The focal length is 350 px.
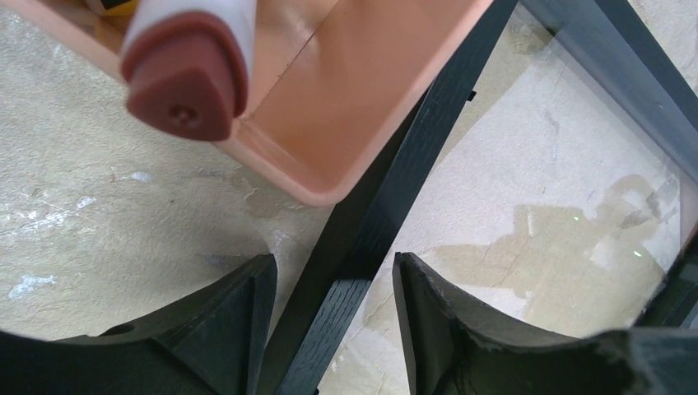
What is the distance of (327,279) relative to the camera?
0.139m

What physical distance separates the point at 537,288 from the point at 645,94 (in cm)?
13.2

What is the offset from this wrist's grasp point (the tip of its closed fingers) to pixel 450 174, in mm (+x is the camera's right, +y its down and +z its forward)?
(56, -38, 28)

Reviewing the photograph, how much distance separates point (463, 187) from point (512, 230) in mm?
51

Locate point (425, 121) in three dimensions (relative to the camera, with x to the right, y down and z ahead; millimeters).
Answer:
(26, -29, 128)

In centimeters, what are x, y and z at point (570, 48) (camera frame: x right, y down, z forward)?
(11.1, -7.8, 17.9)

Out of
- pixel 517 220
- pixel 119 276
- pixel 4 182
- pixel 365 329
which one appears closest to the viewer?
pixel 4 182

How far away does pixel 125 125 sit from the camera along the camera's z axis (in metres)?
0.115

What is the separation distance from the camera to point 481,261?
0.206m

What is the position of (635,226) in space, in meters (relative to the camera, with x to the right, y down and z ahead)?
(0.213, 0.019, 0.264)

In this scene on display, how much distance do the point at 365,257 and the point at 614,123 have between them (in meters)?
0.187

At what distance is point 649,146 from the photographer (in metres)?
0.238

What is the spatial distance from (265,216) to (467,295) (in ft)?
0.277

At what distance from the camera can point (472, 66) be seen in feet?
0.426

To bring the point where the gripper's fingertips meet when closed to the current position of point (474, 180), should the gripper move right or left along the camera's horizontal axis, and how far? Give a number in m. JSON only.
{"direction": "right", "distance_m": 0.070}

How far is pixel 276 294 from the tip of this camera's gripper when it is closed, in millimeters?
33

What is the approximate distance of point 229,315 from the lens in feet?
0.303

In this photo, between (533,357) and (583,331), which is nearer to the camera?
(533,357)

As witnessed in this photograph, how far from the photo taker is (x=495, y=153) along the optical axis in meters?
0.184

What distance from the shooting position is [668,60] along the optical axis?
0.592 feet

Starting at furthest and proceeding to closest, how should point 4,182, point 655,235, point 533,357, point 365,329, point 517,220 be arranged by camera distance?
point 655,235 → point 517,220 → point 365,329 → point 4,182 → point 533,357

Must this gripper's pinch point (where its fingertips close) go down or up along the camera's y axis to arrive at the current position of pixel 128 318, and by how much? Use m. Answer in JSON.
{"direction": "down", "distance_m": 0.021}

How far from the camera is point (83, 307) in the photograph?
0.127 metres

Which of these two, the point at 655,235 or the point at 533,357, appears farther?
the point at 655,235

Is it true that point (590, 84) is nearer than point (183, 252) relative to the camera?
No

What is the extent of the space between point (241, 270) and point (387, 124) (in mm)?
83

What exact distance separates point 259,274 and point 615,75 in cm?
20.9
